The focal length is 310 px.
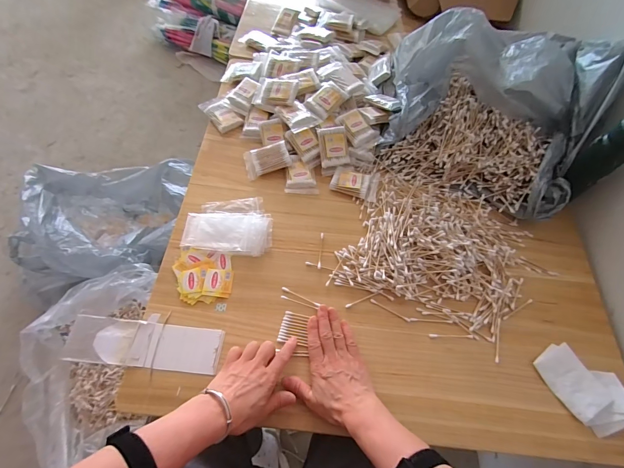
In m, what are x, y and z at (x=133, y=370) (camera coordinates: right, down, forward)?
(-0.253, 0.193, 0.445)

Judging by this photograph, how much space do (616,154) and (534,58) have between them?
220 mm

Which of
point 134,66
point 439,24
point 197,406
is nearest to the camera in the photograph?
point 197,406

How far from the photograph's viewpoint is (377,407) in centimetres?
38.6

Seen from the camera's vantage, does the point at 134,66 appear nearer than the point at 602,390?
No

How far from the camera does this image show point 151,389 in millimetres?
436

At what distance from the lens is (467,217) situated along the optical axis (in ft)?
1.868

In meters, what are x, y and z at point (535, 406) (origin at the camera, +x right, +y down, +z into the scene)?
(0.312, 0.241, 0.438)

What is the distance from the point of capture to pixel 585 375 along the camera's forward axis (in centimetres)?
44.1

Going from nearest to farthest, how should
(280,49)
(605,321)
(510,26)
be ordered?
(605,321) < (280,49) < (510,26)

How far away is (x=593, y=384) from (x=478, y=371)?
147 mm

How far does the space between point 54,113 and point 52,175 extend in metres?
0.511

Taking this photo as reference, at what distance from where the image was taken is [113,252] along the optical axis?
839 millimetres

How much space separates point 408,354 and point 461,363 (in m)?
0.078

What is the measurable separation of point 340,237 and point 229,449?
0.366 meters

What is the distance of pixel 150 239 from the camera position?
0.897 meters

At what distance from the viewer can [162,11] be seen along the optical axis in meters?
1.502

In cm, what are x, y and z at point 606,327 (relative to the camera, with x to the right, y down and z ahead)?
(45.8, 14.6, 48.9)

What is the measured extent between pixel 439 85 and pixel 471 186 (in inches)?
8.10

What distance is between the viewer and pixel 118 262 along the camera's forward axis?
31.42 inches

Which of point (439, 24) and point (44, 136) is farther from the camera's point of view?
point (44, 136)

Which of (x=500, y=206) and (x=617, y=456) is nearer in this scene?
(x=617, y=456)

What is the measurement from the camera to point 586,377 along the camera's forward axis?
43.9 cm
